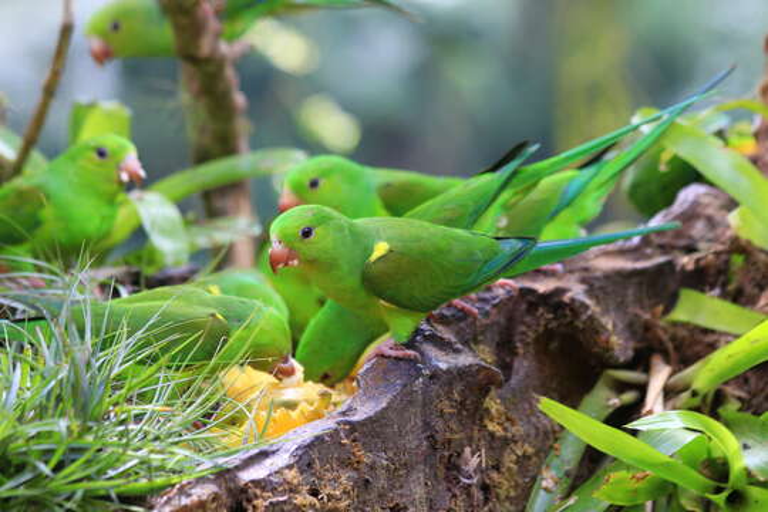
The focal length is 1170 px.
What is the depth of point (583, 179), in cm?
60.2
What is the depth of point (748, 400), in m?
0.550
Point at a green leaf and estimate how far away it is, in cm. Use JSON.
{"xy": [208, 181], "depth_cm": 73.0}
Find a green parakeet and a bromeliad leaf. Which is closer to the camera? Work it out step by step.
Green parakeet: pixel (522, 218), depth ≈ 59.6 cm
Bromeliad leaf: pixel (626, 447), depth ≈ 46.6 cm
Depths: 46.6 < 59.6
Answer: bromeliad leaf
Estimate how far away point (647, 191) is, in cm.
69.2
